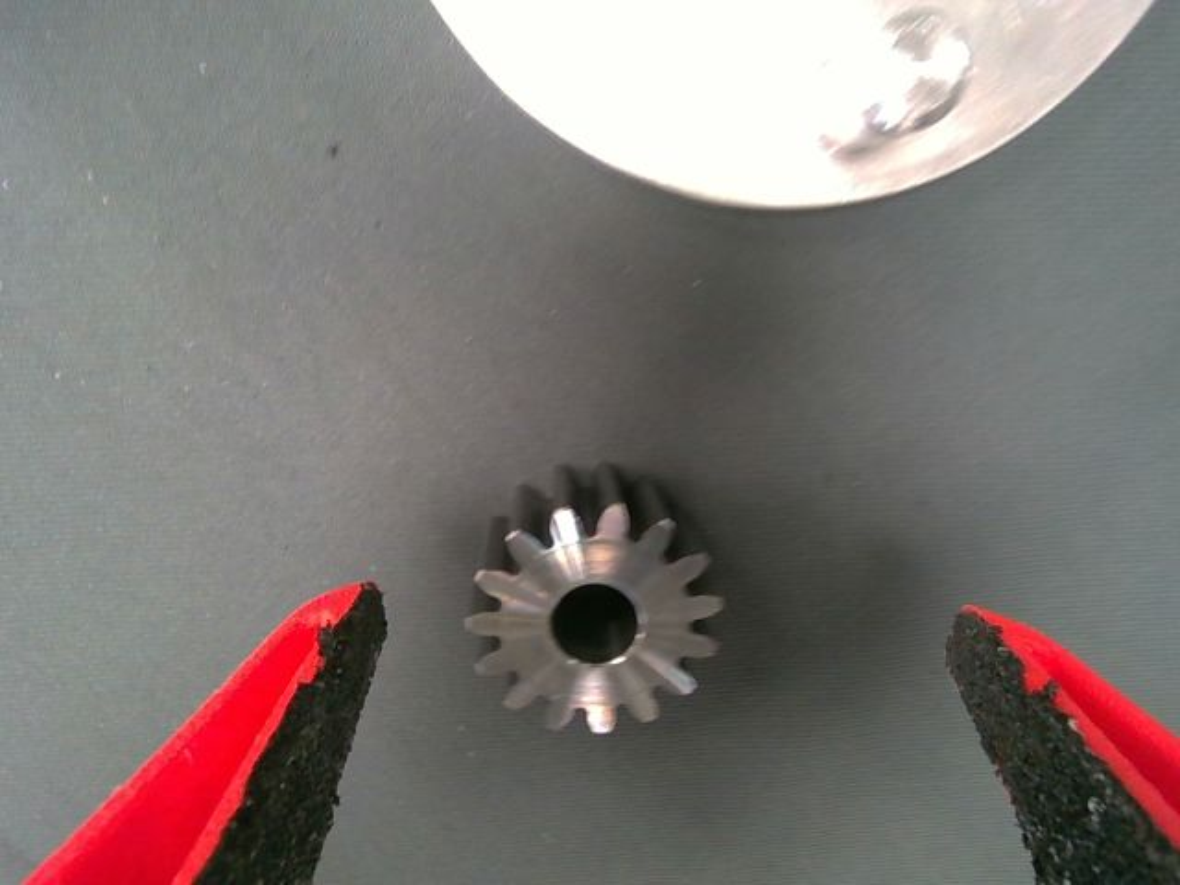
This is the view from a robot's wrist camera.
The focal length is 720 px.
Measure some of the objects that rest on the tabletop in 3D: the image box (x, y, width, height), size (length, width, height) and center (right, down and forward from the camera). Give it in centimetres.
- metal gear: [465, 465, 258, 269]; [3.9, 3.9, 2.4]; [0.0, 2.6, 12.7] cm

